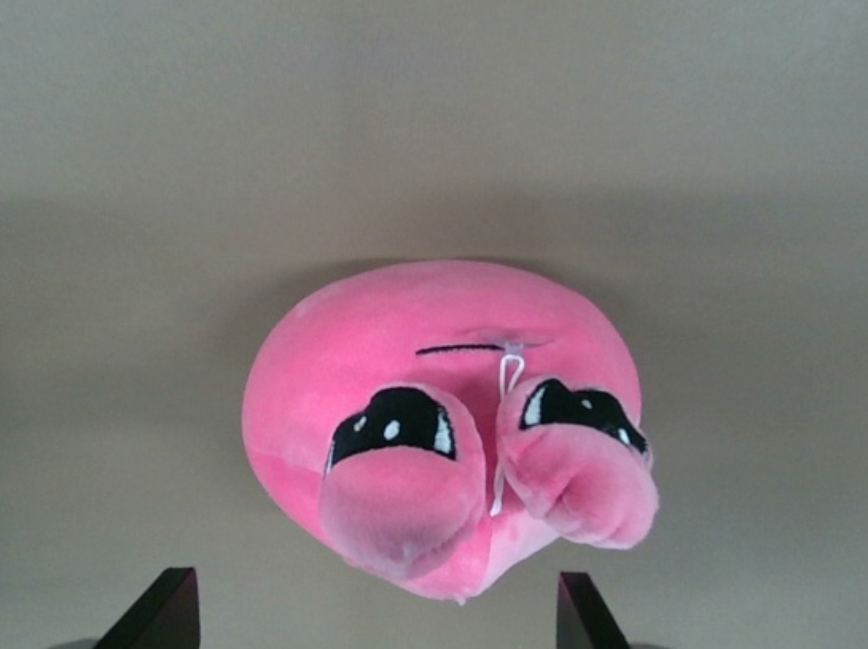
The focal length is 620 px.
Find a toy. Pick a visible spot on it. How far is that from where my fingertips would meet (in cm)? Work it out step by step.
Where the fingertips would meet: at (385, 587), depth ≈ 16.4 cm
Toy: at (390, 361), depth ≈ 22.7 cm
Forward = object depth - fingertip depth = 22.7 - 16.4 = 6.3 cm
Right of the fingertips ≈ -0.2 cm
Down from the fingertips ≈ -6.0 cm
Total distance = sqrt(forward^2 + right^2 + down^2) = sqrt(6.3^2 + (-0.2)^2 + (-6.0)^2) = 8.7 cm
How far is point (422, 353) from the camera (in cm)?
22.7
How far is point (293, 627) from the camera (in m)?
0.432
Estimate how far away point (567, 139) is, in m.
0.309
